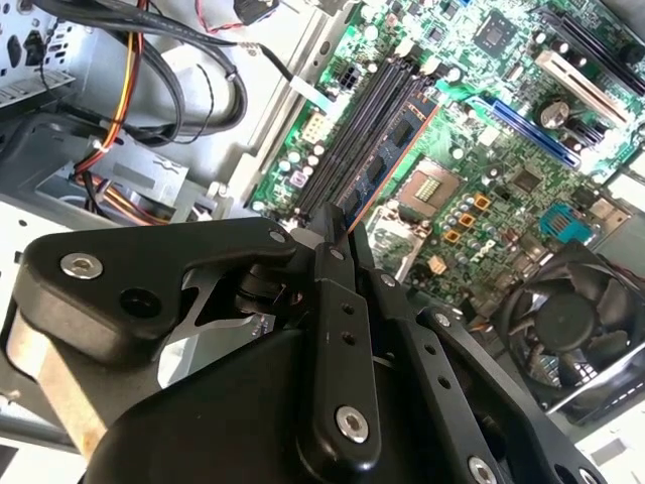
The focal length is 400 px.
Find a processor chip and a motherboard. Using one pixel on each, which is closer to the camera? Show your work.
Processor chip: pixel (496, 32), depth ≈ 26.3 cm
Motherboard: pixel (478, 131), depth ≈ 29.9 cm
Depths: 26.3 < 29.9
Closer: processor chip
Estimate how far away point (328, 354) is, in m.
0.07
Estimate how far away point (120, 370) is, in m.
0.07
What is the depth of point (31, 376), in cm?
7.2
